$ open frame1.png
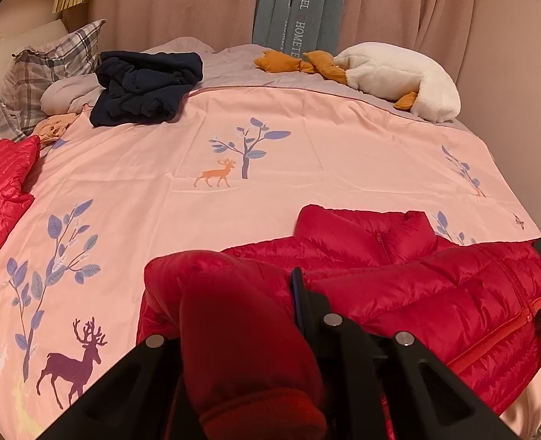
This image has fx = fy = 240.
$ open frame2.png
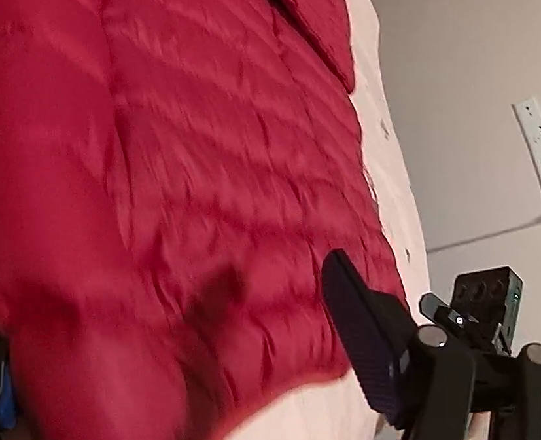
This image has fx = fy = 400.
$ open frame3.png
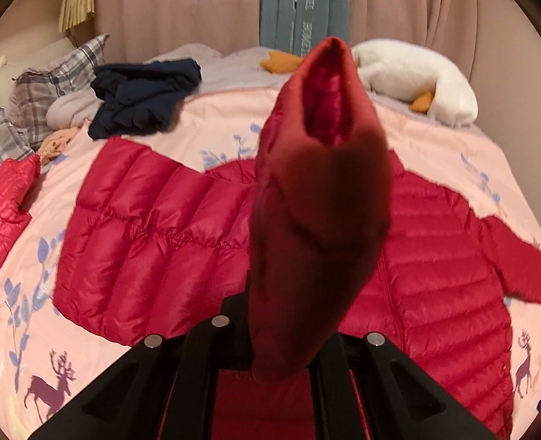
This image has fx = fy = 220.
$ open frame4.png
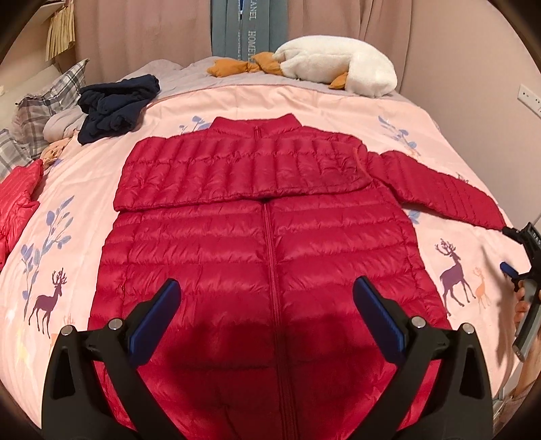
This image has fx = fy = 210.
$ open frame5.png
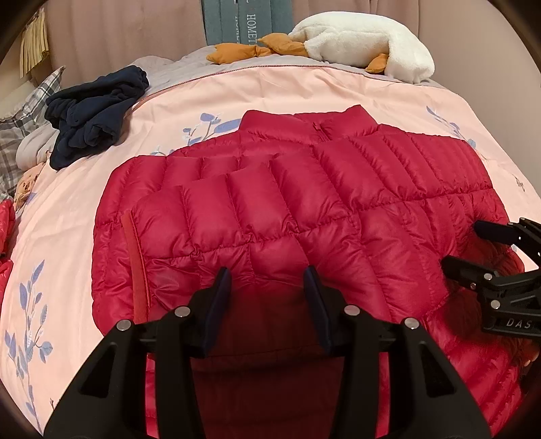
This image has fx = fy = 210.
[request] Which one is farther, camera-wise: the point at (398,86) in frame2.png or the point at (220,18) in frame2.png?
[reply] the point at (398,86) in frame2.png
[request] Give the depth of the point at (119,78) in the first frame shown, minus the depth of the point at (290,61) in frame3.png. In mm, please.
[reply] -217 mm
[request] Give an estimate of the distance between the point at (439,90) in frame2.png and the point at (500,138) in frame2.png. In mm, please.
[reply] 260 mm
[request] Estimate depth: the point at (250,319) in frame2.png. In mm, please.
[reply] 147 mm
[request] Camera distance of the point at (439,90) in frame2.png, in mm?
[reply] 1181 mm
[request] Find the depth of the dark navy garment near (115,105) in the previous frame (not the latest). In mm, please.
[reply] 420 mm
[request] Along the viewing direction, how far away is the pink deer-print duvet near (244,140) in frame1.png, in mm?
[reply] 415 mm
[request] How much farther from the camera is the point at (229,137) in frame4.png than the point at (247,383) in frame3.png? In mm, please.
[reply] 216 mm
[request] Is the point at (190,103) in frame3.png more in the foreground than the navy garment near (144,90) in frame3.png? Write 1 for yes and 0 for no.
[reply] 0
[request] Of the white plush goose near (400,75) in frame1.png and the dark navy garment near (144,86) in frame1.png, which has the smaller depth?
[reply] the dark navy garment
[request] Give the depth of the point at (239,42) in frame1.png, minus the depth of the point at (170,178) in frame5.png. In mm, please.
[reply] 719 mm
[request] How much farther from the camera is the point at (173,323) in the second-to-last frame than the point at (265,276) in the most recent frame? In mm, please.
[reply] 52 mm
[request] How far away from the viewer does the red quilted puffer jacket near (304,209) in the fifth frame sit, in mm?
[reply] 119 mm
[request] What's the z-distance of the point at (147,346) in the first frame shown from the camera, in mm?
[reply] 64 mm
